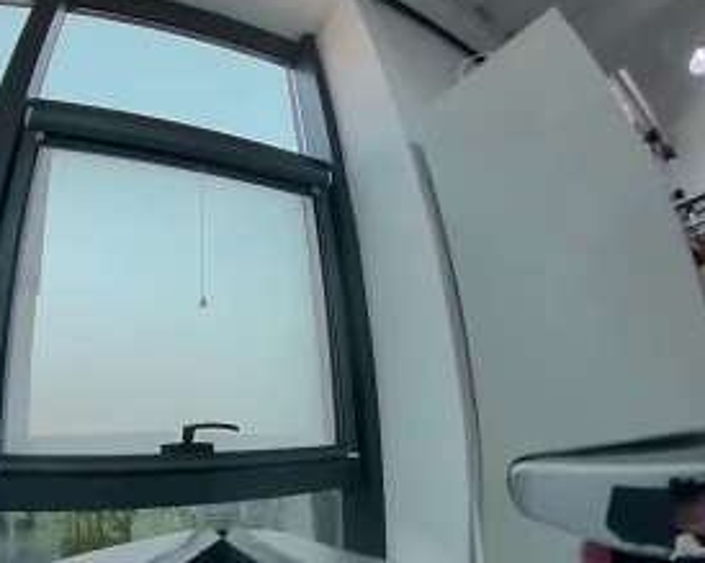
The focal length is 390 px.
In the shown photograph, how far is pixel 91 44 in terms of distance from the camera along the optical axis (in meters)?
0.987

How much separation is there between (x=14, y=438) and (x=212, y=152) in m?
0.828

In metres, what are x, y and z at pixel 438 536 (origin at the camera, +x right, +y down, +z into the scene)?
(0.213, 0.521, 0.744)

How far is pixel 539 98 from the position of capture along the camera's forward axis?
74.6cm

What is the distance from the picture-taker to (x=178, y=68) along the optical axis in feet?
3.824

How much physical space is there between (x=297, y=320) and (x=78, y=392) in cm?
59.6

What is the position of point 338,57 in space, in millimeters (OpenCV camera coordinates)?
(-13, -783, 1338)

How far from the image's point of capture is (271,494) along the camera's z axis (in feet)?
2.513

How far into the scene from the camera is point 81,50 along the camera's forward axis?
3.131ft

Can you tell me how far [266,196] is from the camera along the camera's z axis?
3.776ft

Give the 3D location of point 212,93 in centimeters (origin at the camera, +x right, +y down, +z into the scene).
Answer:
(-42.5, -64.1, 120.4)

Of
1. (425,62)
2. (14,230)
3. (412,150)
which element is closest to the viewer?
(14,230)

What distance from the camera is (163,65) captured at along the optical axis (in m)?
1.129

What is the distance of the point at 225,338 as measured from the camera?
89.5 cm

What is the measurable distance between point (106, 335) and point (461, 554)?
0.876m

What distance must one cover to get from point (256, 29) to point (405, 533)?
171.3cm

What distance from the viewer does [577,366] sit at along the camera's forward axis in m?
0.624

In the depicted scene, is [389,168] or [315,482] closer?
[315,482]

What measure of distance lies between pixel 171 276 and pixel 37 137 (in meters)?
0.464

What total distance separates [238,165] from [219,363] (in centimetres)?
53.5

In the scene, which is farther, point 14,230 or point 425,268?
point 425,268

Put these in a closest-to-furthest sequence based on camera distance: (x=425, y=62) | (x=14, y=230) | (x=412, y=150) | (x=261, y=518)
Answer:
(x=14, y=230) < (x=261, y=518) < (x=412, y=150) < (x=425, y=62)
